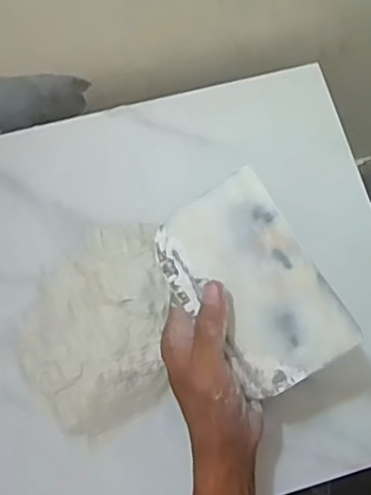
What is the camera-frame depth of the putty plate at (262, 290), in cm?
39.7
